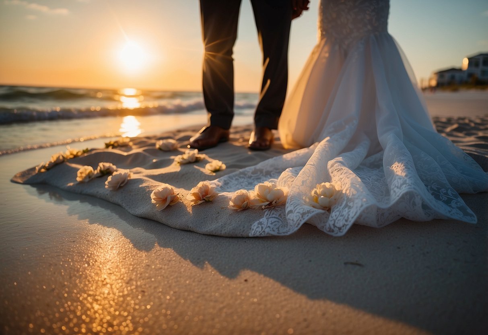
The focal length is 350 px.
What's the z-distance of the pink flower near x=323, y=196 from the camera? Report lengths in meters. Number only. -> 1.068
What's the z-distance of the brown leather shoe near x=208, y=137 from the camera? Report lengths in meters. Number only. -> 2.081
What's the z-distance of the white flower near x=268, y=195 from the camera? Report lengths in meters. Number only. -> 1.141
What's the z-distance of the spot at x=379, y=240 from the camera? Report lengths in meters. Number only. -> 1.027
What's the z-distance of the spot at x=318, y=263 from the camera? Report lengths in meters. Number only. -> 0.968
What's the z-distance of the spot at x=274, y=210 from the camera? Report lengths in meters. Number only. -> 1.149
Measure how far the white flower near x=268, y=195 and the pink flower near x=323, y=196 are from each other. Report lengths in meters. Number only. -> 0.181
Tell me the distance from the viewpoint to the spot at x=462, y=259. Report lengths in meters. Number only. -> 0.947
